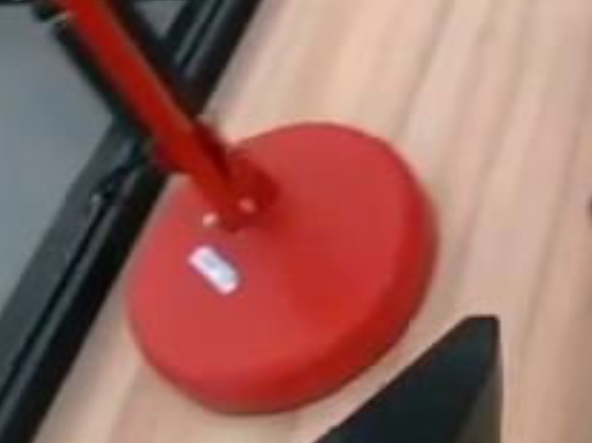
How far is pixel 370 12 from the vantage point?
55.2 centimetres

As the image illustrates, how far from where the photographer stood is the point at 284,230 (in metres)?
0.443

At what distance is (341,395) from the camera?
1.345ft

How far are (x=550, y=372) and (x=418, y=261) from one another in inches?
3.17

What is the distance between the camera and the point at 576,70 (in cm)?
45.5

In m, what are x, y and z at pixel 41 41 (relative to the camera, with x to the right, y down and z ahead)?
(-0.592, -0.440, 2.458)

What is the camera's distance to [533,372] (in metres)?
0.373

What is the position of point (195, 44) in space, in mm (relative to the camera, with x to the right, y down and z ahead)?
(-55, -105, 577)

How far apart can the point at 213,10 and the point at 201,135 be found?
0.219m

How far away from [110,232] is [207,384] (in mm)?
126

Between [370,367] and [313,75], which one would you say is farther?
[313,75]

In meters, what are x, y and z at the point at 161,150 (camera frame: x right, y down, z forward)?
(-0.050, -0.028, 0.390)

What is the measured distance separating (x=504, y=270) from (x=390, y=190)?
66 mm

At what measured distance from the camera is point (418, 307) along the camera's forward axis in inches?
16.42

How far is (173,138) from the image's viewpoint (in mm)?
385

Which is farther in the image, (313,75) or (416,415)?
(313,75)

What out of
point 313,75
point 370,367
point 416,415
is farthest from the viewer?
point 313,75

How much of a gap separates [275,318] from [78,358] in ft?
0.409

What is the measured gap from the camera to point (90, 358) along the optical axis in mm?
491

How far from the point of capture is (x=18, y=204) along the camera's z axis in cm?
211.9

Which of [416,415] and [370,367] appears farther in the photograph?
[370,367]

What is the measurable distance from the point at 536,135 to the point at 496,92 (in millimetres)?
40

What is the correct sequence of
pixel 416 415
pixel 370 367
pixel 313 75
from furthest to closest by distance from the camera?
pixel 313 75 > pixel 370 367 > pixel 416 415
